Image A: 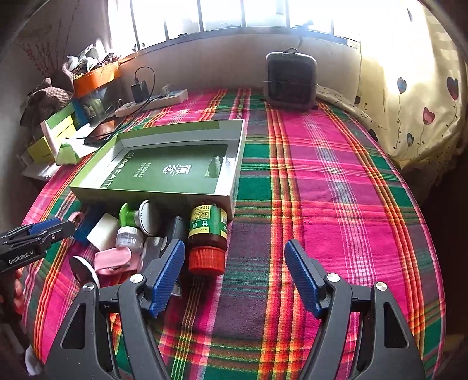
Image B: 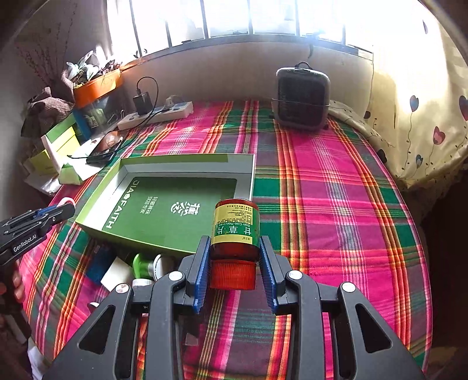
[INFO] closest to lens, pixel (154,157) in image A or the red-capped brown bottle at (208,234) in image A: red-capped brown bottle at (208,234) in image A
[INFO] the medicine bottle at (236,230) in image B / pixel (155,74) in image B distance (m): 0.675
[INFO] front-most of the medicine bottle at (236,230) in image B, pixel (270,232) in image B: medicine bottle at (236,230) in image B
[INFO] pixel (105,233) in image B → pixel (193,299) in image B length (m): 0.168
